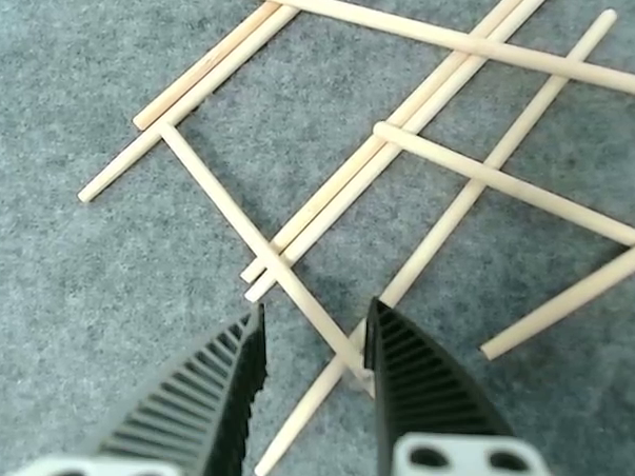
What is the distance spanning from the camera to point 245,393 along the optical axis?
104mm

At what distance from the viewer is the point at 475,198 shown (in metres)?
0.161

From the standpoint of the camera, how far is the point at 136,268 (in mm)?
171

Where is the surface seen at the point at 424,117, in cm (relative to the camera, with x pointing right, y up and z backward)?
(3.8, 4.3, -16.8)

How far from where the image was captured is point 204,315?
6.45 inches

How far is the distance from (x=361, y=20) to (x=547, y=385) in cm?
14.1

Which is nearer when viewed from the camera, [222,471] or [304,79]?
[222,471]

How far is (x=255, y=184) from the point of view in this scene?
0.173m

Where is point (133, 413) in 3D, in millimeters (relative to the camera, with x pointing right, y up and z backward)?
(-34, -32, -87)

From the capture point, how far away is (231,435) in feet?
0.297

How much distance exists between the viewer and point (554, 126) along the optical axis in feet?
0.538

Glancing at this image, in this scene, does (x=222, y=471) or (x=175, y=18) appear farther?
(x=175, y=18)

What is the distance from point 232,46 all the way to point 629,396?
179 mm

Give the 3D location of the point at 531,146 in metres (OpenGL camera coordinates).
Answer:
(0.073, 0.031, -0.164)

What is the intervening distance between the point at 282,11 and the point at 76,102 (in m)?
0.089

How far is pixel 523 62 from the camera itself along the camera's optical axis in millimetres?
167

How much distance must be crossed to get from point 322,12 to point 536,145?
3.65 inches

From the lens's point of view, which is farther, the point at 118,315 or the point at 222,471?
the point at 118,315

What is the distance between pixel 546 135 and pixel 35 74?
0.651 ft

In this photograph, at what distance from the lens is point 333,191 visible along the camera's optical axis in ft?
0.547

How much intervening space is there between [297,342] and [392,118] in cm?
8.5
